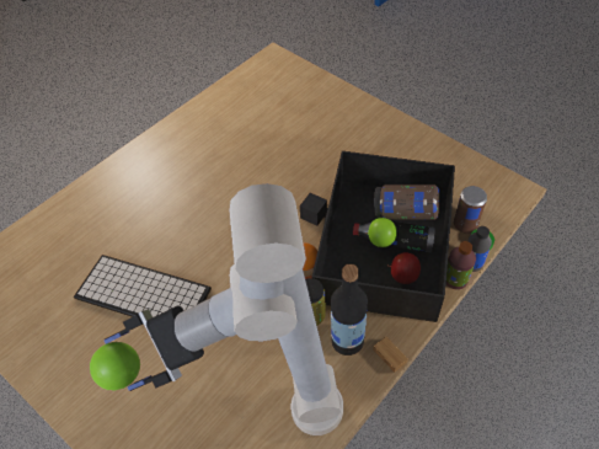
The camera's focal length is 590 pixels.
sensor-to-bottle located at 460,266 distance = 1.35 m
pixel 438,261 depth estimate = 1.47 m
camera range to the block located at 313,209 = 1.53 m
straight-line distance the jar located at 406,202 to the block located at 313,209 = 0.26 m
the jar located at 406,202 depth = 1.39 m
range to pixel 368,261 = 1.49 m
